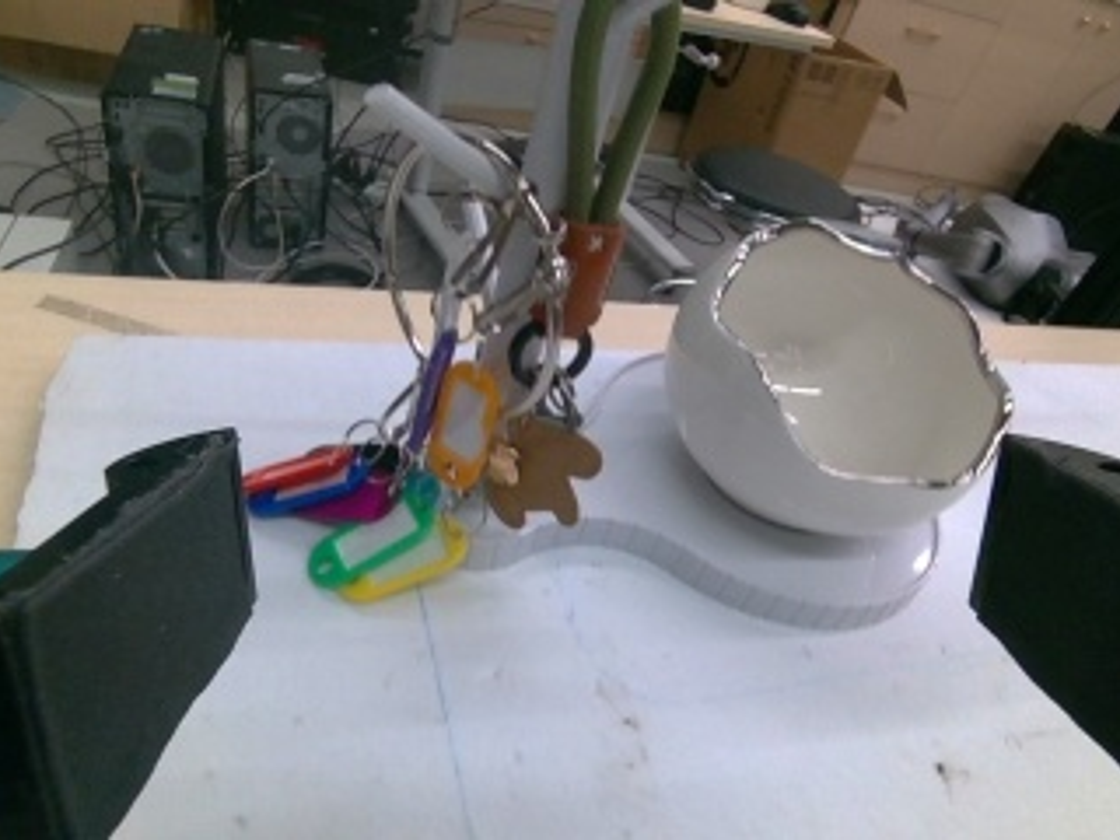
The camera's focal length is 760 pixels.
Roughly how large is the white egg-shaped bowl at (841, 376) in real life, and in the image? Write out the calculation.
True size ~ 12.8 cm
Edges: (706, 270), (954, 502)
Apparent size = sqrt((954 - 706)**2 + (502 - 270)**2) = 340 px
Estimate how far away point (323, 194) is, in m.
1.589
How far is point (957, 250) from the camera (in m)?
2.197
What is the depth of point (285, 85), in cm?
146.6
